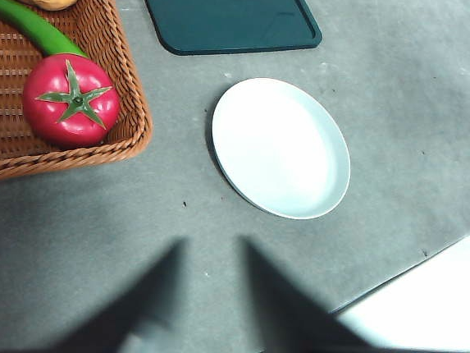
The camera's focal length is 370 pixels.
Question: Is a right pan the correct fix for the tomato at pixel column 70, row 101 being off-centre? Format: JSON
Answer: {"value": "no"}

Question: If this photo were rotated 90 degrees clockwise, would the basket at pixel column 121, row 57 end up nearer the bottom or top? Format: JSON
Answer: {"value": "top"}

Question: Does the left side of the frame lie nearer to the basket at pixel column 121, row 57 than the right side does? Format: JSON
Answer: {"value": "yes"}

